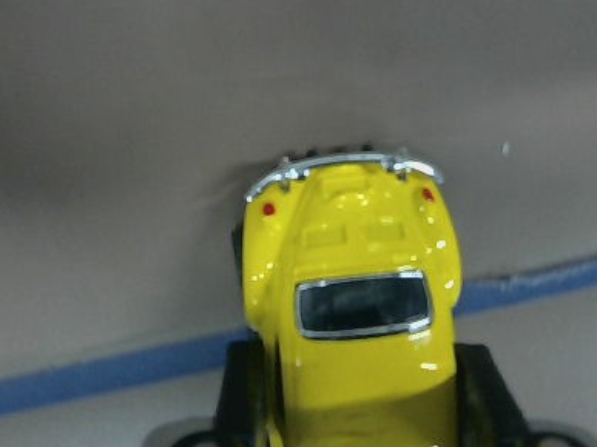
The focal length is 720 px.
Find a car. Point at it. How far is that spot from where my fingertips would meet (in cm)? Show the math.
Where the fingertips would meet: at (355, 387), depth: about 16.0 cm
Car: at (349, 242), depth: about 14.2 cm
Ahead = object depth - fingertip depth = 14.2 - 16.0 = -1.8 cm
Right of the fingertips: about -0.3 cm
Down from the fingertips: about -3.5 cm
Distance = sqrt(ahead^2 + right^2 + down^2) = sqrt((-1.8)^2 + (-0.3)^2 + (-3.5)^2) = 3.9 cm
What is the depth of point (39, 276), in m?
0.16
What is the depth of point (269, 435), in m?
0.14
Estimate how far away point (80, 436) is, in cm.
18.0
